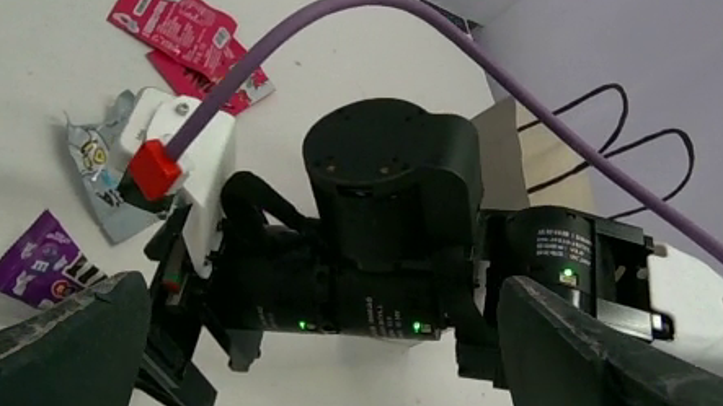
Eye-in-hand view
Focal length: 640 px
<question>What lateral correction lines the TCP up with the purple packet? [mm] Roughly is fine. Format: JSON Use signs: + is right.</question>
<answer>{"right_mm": -186}</answer>
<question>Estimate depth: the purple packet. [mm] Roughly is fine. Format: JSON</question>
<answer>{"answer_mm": 403}</answer>
